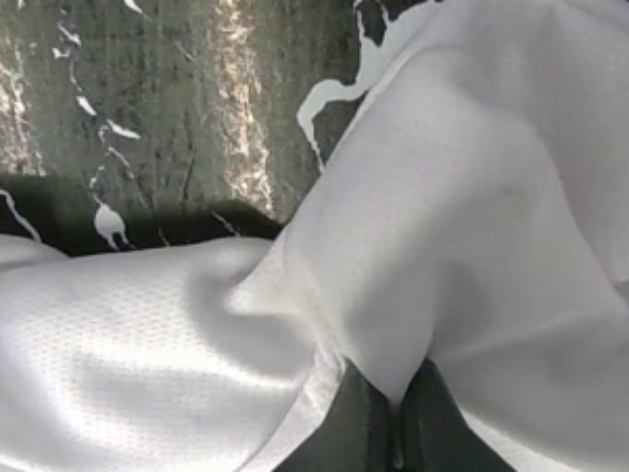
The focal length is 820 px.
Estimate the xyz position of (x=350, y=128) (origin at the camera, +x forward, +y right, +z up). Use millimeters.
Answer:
(123, 5, 16)

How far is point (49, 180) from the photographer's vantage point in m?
0.151

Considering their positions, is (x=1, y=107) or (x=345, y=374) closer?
(x=345, y=374)

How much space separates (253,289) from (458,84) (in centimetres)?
4.7

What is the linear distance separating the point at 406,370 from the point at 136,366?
0.047 m

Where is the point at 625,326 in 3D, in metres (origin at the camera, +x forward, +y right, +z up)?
(0.118, 0.047, -0.014)

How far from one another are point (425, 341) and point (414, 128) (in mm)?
31

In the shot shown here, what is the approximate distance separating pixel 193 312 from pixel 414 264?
0.040 metres

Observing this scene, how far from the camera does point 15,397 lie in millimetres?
144

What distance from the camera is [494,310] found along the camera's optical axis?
0.388 feet

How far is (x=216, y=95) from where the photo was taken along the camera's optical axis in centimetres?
13.5

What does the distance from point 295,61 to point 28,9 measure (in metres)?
0.044

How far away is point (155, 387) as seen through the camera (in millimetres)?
139

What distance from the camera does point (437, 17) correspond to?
0.378ft

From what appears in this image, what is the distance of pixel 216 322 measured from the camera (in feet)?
0.440

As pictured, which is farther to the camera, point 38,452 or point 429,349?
point 38,452

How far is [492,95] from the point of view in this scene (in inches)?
4.32

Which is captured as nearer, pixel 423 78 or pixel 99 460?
pixel 423 78

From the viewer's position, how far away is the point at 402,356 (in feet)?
0.384

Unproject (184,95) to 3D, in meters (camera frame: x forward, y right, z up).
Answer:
(0.136, -0.021, 0.023)
